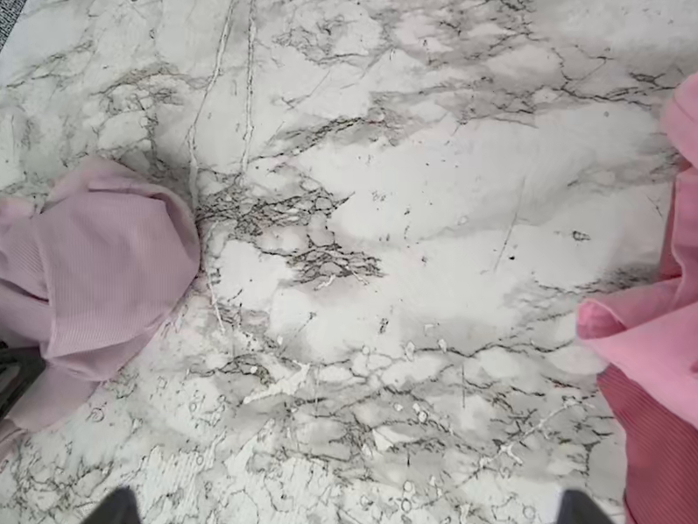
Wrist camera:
Relative to the camera, the surface at (518,96) sits at a depth of 0.343 m.
Going straight from the surface at (407,519) to the surface at (518,96) covers 0.226 m.
The vector from the surface at (454,286) to the surface at (492,439) has a length of 0.076 m.
Out of the surface at (407,519) and the surface at (631,392), closest to the camera is the surface at (631,392).
From the viewpoint of this photo, the surface at (485,279) is 0.322 m away.
